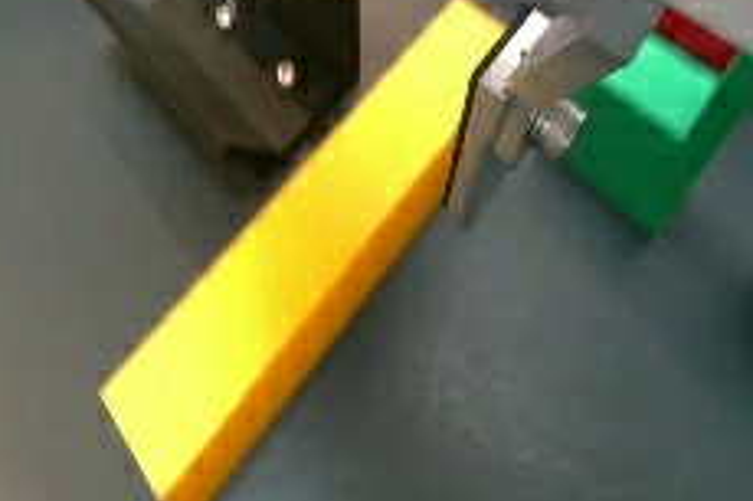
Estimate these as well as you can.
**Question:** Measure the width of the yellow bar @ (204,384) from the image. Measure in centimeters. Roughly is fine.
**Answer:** 5

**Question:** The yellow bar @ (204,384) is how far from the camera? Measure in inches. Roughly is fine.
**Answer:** 7

